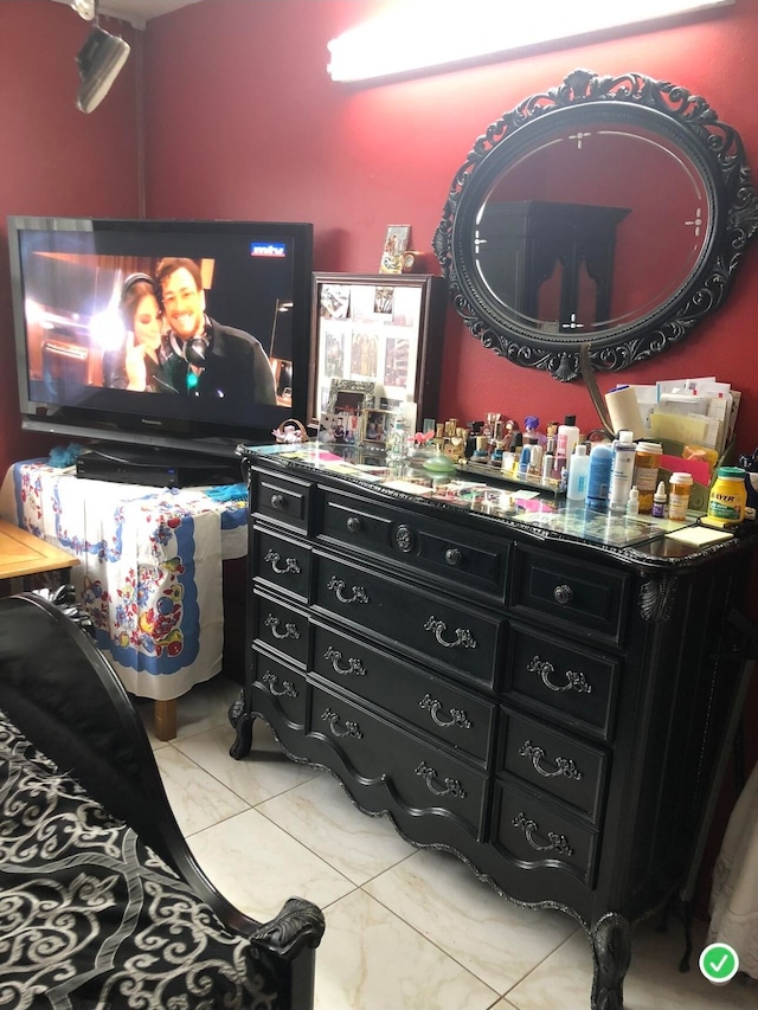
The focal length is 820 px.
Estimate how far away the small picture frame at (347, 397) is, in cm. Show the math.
Edge pixels: (328, 397), (375, 397)
Physical span ≈ 14.4 cm
Span in the image = 375 − 328 = 47 px
Depth = focal length × physical span ÷ span in the image = 820 × 14.4 ÷ 47 = 251.2 cm
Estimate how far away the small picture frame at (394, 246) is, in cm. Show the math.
Edge pixels: (400, 224), (390, 274)
Physical span ≈ 15.3 cm
Span in the image = √((400 − 390)² + (274 − 224)²) = 51 px
Depth = focal length × physical span ÷ span in the image = 820 × 15.3 ÷ 51 = 246.0 cm
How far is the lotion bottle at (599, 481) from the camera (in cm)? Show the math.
Edge pixels: (602, 442), (597, 511)
Physical span ≈ 15.2 cm
Span in the image = √((602 − 597)² + (511 − 442)²) = 69 px
Depth = focal length × physical span ÷ span in the image = 820 × 15.2 ÷ 69 = 180.6 cm
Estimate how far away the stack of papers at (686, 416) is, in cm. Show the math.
Edge pixels: (635, 396), (740, 396)
Physical span ≈ 23.9 cm
Span in the image = 740 − 635 = 105 px
Depth = focal length × physical span ÷ span in the image = 820 × 23.9 ÷ 105 = 186.6 cm
